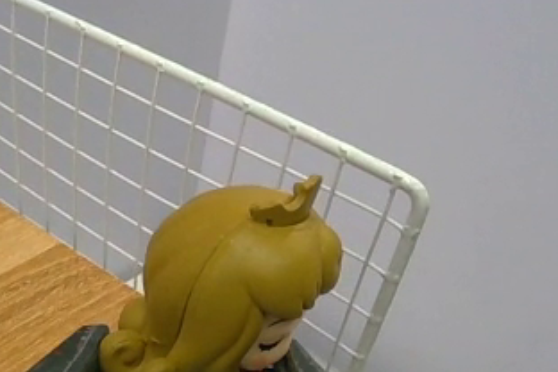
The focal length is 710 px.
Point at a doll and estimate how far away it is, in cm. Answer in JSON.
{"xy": [238, 262], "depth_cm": 11.5}
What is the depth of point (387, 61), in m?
0.661
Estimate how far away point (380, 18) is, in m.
0.650
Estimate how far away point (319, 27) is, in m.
0.691
